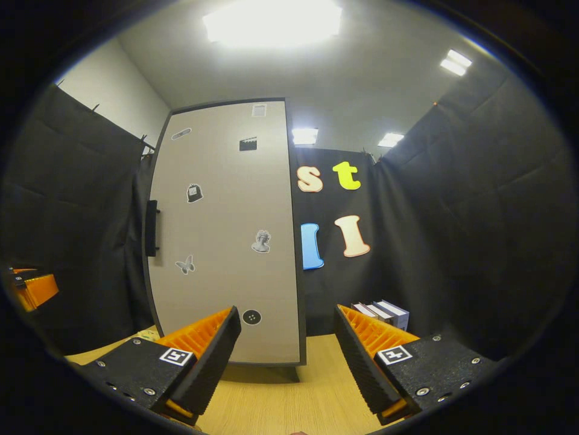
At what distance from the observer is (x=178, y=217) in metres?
0.387

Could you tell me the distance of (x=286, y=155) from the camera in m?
0.416

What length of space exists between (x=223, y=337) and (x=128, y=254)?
119.2 centimetres

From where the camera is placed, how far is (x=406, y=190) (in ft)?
2.809

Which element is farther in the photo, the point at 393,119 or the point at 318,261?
the point at 393,119

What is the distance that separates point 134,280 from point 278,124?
1224 mm

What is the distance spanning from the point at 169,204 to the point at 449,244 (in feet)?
3.203

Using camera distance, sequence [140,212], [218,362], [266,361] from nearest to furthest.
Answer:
[218,362], [266,361], [140,212]

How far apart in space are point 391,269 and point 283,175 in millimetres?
858

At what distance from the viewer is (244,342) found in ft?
1.106

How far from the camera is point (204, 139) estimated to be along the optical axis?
1.395 ft

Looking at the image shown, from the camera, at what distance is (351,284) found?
1.058 m

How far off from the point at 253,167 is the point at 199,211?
0.164 m

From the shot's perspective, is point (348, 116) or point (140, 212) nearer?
point (140, 212)

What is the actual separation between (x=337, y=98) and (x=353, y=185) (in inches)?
56.60

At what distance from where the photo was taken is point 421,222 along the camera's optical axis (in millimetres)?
757

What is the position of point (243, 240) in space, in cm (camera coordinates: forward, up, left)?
(38.3, -5.2, 9.3)

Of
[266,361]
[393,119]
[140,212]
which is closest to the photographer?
[266,361]

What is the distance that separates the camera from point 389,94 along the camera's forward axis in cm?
159.4

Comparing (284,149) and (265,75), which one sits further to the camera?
(265,75)

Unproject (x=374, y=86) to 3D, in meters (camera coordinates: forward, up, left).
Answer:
(1.516, 1.667, -0.948)

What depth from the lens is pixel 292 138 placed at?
1.389 ft

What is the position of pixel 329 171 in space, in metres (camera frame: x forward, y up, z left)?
(1.398, 0.390, -0.298)
